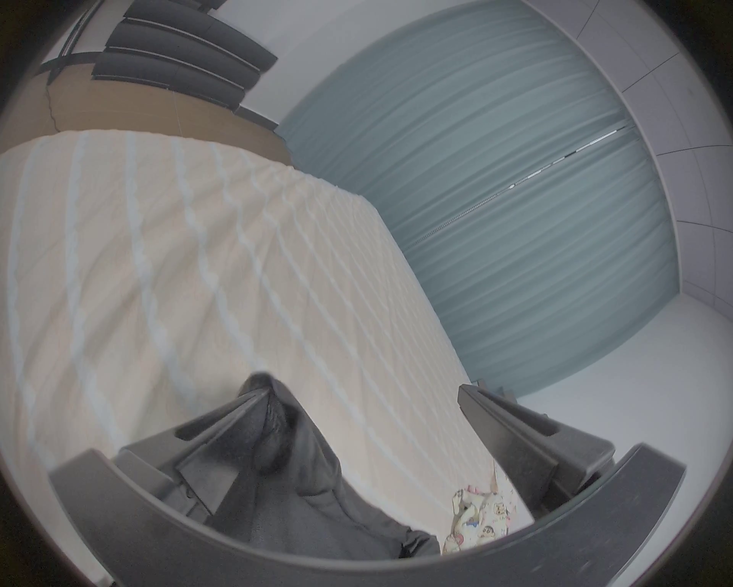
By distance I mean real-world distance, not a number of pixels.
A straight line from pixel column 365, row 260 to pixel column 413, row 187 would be 101 cm long.
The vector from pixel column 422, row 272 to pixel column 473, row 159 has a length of 89 cm.
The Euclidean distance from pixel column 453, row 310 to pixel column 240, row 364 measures 150 cm.
